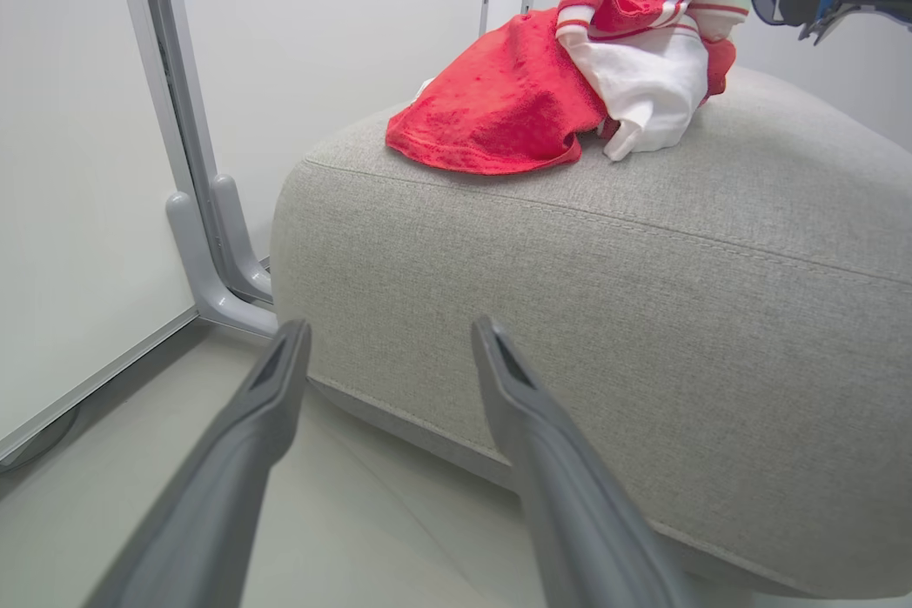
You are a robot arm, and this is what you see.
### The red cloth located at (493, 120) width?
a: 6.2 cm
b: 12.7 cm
b: 12.7 cm

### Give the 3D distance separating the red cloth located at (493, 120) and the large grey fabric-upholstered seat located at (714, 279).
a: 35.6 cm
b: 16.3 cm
b: 16.3 cm

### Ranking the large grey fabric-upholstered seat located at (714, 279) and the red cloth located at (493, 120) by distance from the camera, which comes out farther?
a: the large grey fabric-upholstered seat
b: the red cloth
b: the red cloth

